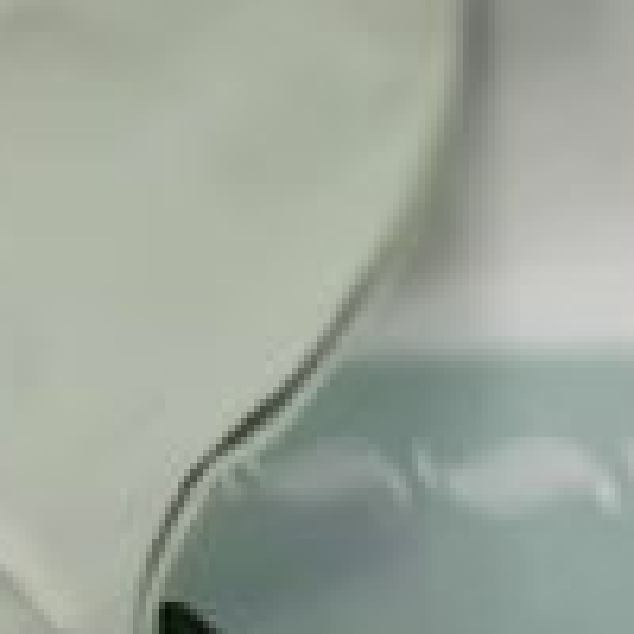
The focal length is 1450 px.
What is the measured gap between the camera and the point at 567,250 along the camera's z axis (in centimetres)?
22.4

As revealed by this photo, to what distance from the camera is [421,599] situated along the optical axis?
254 mm

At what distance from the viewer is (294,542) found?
26.3cm

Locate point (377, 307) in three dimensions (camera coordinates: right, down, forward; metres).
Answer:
(0.010, -0.002, 0.243)

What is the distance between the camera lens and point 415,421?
245mm

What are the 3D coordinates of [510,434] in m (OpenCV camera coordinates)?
(0.030, 0.019, 0.237)

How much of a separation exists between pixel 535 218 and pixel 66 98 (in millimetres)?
81

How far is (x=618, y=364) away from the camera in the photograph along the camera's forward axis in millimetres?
225

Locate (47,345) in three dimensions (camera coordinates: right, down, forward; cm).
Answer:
(-4.7, 0.5, 25.3)

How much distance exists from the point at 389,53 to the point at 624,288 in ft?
0.163

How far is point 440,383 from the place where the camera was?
0.791 ft

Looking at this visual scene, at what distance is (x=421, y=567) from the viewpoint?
25.2 centimetres

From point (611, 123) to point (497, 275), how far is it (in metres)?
0.030

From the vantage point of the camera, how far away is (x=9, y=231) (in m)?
0.253

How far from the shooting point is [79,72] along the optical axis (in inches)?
9.64
